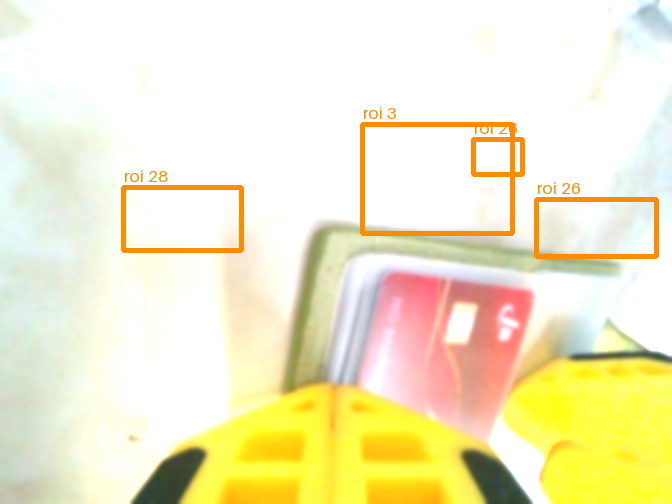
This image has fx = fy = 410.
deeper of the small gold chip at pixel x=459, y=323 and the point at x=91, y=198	small gold chip at pixel x=459, y=323
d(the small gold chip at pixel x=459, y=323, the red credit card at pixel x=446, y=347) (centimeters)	0.7
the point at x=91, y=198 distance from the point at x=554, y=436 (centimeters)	15.1
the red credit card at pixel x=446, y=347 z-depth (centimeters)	10.6
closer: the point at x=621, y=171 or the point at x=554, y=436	point at x=554, y=436
